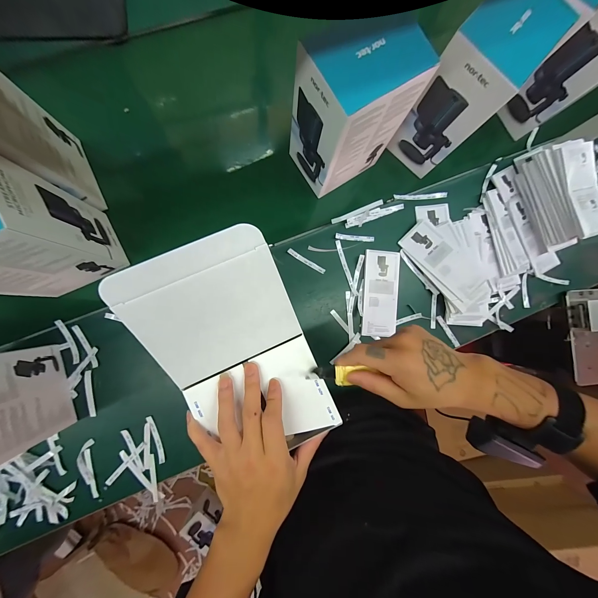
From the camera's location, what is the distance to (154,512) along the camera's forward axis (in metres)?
1.181

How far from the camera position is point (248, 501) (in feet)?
0.794

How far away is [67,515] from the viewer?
464mm

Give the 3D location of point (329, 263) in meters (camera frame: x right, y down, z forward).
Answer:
(0.065, -0.074, 0.531)

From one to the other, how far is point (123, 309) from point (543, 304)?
30.87 inches

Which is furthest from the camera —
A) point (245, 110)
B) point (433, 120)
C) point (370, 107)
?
point (245, 110)

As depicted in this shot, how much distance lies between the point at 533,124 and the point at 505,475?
857 mm

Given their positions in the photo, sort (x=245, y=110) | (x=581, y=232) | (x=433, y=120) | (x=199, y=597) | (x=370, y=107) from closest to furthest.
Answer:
(x=199, y=597), (x=370, y=107), (x=433, y=120), (x=581, y=232), (x=245, y=110)

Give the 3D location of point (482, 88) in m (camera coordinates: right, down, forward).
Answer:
(0.258, -0.296, 0.357)

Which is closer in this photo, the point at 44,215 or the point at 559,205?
the point at 44,215

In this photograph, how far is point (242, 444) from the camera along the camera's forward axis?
0.253 m

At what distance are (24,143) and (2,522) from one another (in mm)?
636

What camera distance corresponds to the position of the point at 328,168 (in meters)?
0.431

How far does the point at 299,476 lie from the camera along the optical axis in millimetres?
273

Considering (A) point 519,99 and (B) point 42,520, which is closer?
(B) point 42,520

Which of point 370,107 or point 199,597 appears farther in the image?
point 370,107

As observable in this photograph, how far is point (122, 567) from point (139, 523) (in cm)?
23.1

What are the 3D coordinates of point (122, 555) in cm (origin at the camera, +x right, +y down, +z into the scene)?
(-81.5, 118.7, 117.2)

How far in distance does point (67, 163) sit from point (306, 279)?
45.7 cm

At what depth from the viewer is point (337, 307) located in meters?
0.531

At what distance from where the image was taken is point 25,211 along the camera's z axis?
307 mm

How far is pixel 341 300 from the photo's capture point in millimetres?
531

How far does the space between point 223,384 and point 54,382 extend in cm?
39.3
